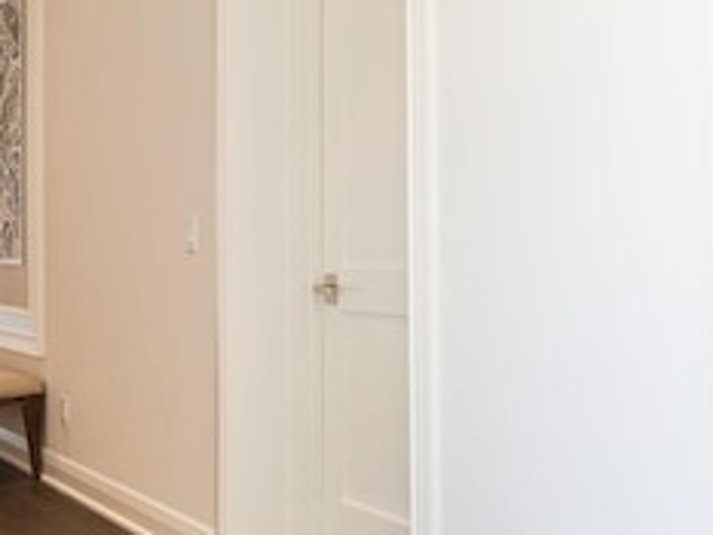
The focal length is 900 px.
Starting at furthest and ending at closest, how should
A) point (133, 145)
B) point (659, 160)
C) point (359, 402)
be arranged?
point (133, 145) → point (359, 402) → point (659, 160)

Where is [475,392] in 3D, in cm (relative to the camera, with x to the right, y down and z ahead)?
(27, 27, 195)

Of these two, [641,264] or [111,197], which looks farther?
[111,197]

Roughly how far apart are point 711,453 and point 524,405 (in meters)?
0.46

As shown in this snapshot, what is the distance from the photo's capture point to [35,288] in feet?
14.0

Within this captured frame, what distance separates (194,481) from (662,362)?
1953 mm

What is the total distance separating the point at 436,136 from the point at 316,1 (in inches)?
42.2

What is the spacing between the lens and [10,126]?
4620 millimetres

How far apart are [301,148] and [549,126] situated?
1.30m

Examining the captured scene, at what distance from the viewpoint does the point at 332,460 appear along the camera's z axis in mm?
2968

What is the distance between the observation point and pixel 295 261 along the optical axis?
291 cm

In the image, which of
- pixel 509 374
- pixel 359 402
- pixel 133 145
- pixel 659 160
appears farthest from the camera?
pixel 133 145

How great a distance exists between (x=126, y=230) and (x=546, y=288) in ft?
6.91

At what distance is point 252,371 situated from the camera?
9.45ft

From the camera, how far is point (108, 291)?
12.0ft

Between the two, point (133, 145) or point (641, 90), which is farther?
point (133, 145)

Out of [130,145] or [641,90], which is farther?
[130,145]

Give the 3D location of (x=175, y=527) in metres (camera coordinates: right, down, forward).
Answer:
(-0.56, 0.86, 3.18)

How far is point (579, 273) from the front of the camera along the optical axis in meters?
1.67

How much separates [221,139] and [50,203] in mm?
1563

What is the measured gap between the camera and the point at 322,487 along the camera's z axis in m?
2.99

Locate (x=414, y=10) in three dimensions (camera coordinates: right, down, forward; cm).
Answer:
(14, -59, 207)

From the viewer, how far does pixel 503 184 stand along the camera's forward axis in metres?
1.85
